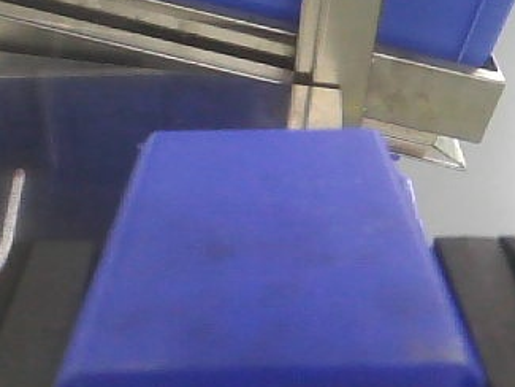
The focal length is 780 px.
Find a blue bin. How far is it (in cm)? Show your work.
Position in the image: (271, 335)
Edge pixels: (83, 307), (457, 307)
Size in pixels = 457 - 83 = 374 px
Physical size ≈ 4.1 cm
Depth = focal length * physical size / size in pixels = 780 * 4.1 / 374 = 8.6 cm
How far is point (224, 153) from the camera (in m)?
0.119
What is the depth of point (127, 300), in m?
0.087
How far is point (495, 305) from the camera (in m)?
0.094
